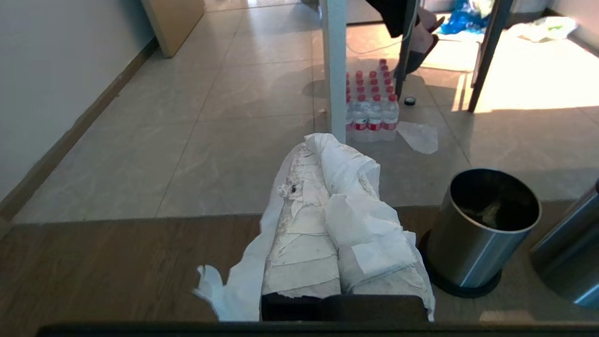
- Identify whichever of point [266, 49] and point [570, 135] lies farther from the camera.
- point [266, 49]
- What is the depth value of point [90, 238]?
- 3.5 feet
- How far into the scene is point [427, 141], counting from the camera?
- 4.2 feet
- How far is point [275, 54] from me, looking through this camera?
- 6.7 feet
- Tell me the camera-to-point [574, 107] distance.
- 4.5 feet
